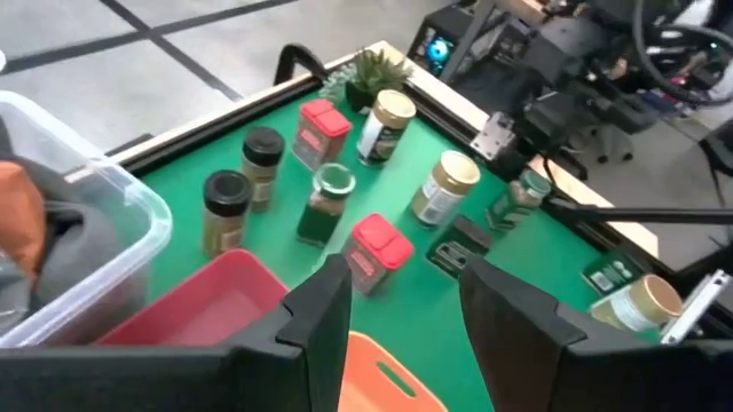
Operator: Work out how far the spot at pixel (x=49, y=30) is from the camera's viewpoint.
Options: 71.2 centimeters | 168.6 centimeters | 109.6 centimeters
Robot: 168.6 centimeters
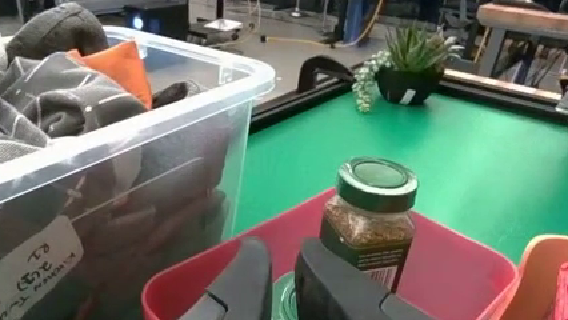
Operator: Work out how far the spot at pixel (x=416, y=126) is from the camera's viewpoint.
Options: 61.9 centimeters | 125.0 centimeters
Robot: 61.9 centimeters
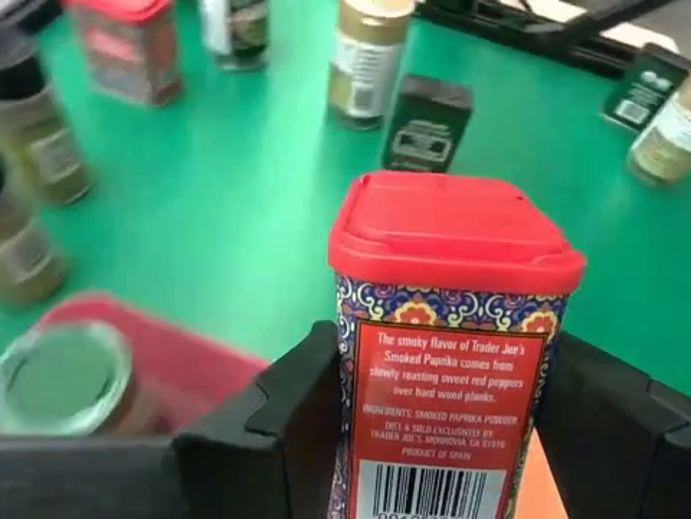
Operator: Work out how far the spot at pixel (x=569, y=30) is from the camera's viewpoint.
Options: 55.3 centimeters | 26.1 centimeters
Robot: 55.3 centimeters
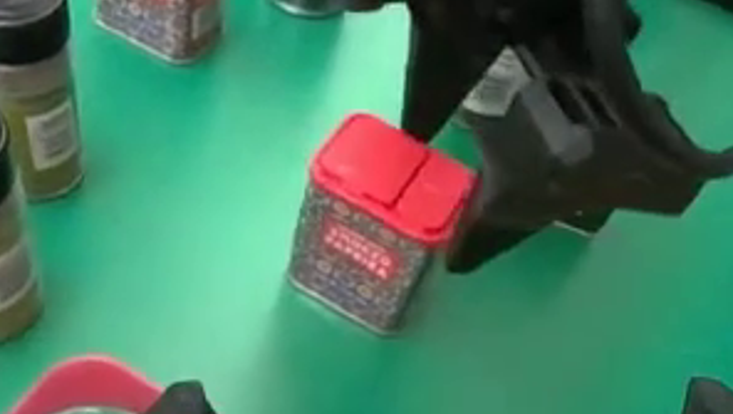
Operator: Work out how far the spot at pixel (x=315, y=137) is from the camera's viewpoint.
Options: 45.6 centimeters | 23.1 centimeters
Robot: 45.6 centimeters
